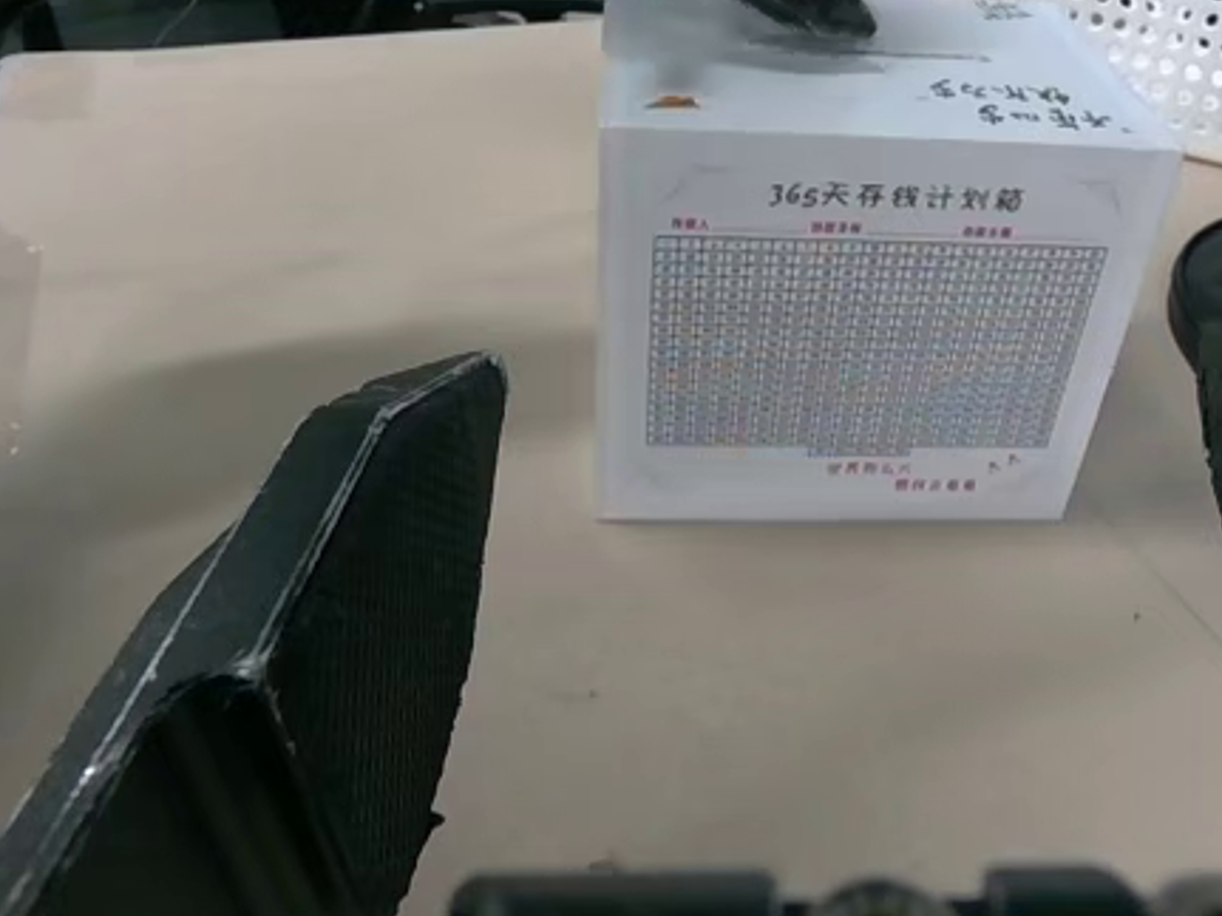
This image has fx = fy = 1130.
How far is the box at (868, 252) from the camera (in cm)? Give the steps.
Real size ≈ 16.5 cm
Edge pixels: (603, 250), (1148, 256)
Apparent size = √((1148 - 603)² + (256 - 250)²) = 545 px
Depth = focal length × real size / apparent size = 1130 × 16.5 / 545 = 34.2 cm
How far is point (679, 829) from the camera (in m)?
0.29
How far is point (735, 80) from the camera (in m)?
0.34
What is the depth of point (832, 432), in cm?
36.8
